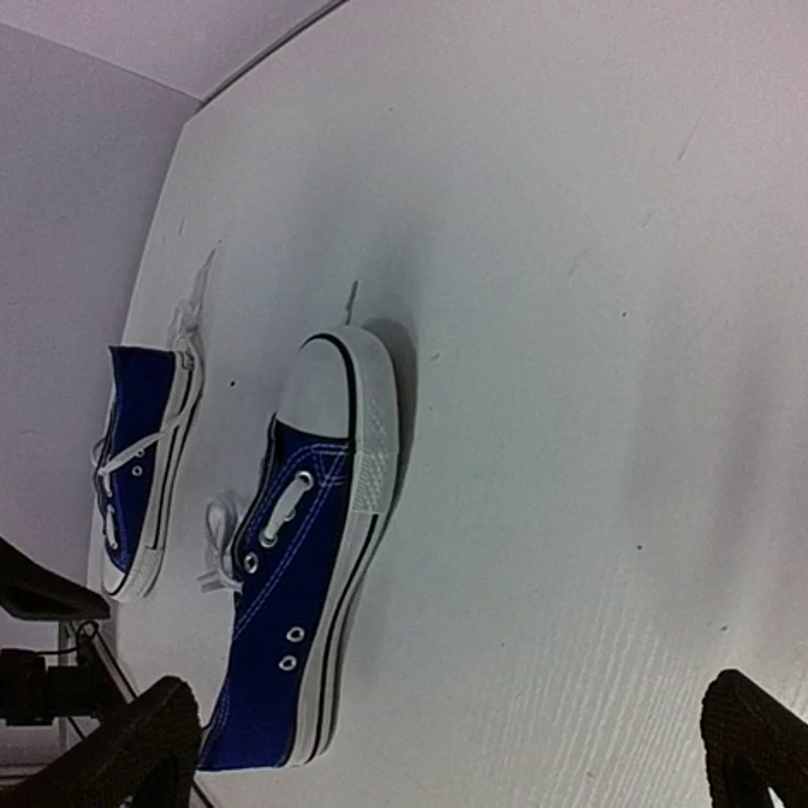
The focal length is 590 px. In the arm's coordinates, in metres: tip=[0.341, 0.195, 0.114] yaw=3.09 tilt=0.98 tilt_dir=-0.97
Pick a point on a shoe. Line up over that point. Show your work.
Shoe: at (294, 559)
Spot straight below the gripper: (694, 632)
Offset right in the picture ≈ -0.167 m
Offset up in the picture ≈ 0.027 m
Picture right, in the arm's axes = (cos(yaw), sin(yaw)) = (cos(3.09), sin(3.09)) = (-0.999, 0.052)
Picture up, in the arm's axes = (-sin(yaw), cos(yaw)) = (-0.052, -0.999)
Move = offset right × picture right + offset up × picture up = -0.167 × (-0.999, 0.052) + 0.027 × (-0.052, -0.999) = (0.165, -0.036) m
Target = tip + move = (0.341, 0.195) + (0.165, -0.036) = (0.506, 0.159) m
Distance to move = √(0.165² + (-0.036)²) = 0.169 m
Lined up to begin with (within 0.02 m)? 0.169 ≥ 0.02, so no
